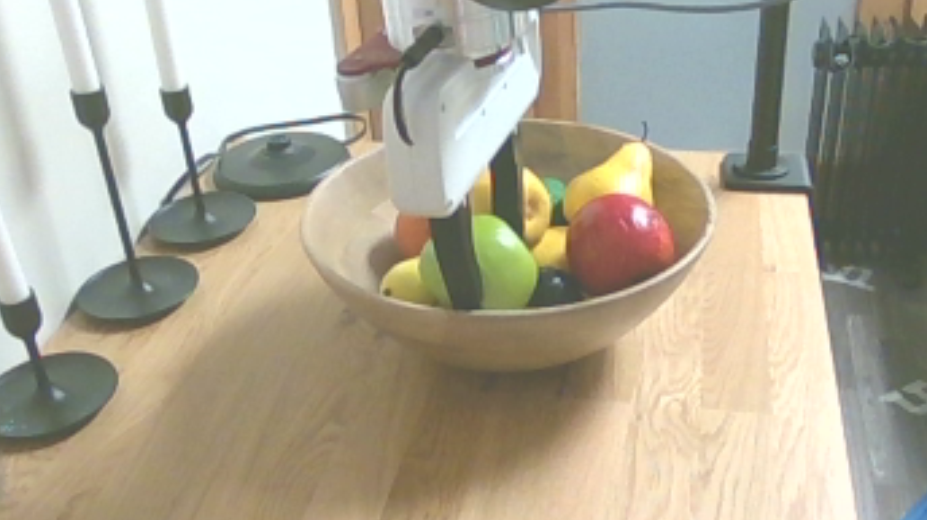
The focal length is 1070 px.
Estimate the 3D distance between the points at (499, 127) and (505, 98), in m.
0.021
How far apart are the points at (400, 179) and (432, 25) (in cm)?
9.0
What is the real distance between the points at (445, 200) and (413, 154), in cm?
3.2
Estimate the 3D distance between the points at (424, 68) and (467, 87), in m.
0.036
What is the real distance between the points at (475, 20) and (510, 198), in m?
0.173
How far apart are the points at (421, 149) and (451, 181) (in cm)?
2.9
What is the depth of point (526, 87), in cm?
72.6
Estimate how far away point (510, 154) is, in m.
0.731
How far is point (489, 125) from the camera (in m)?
0.659
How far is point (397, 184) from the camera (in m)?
0.603
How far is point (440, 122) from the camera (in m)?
0.586
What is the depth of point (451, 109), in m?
0.599
